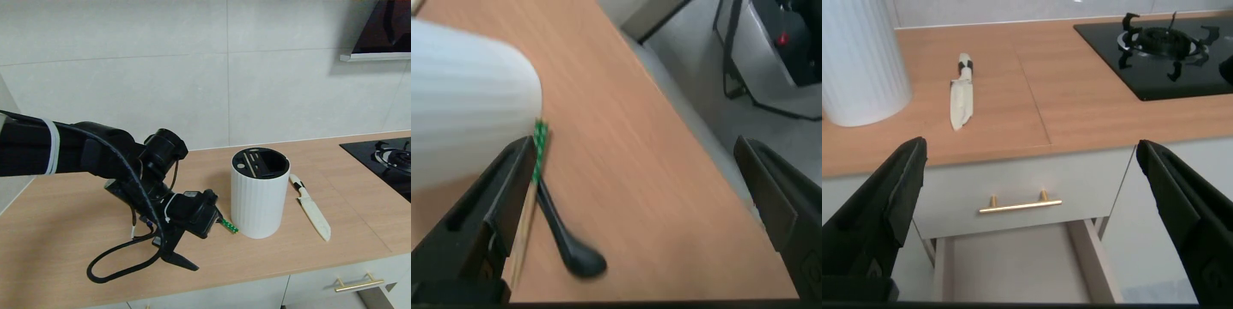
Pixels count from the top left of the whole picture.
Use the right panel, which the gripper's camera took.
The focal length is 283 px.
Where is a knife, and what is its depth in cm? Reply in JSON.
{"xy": [961, 96], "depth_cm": 43.3}
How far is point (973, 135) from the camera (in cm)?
37.6
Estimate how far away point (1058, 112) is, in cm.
41.0
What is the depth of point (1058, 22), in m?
0.714
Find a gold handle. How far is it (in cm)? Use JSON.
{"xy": [1019, 204], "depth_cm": 43.0}
